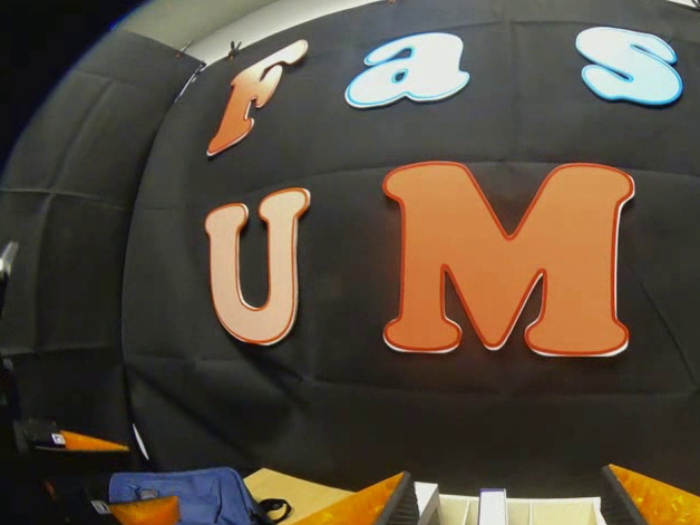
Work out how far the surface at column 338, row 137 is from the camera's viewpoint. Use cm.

60.6

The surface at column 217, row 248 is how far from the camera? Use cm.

70.6

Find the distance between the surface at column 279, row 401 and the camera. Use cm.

63.8

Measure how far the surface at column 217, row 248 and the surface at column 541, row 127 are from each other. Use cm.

62.6

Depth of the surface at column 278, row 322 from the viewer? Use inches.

23.9

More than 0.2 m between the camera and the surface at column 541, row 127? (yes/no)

yes

